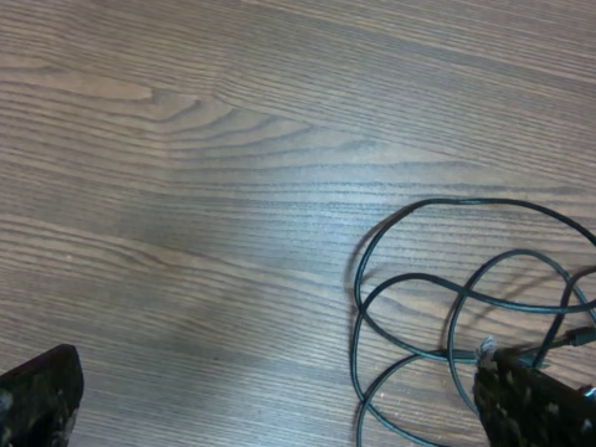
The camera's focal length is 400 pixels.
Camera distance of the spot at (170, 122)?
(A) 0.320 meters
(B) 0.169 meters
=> (A)
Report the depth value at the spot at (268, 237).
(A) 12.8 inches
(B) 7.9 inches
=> (A)
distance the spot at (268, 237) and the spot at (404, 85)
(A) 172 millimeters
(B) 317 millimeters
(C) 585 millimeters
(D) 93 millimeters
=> (A)
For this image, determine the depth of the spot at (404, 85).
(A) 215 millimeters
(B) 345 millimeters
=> (B)
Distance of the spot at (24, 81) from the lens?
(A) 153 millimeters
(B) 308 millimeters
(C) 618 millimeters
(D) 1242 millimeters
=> (B)
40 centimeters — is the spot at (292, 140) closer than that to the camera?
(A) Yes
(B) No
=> (A)
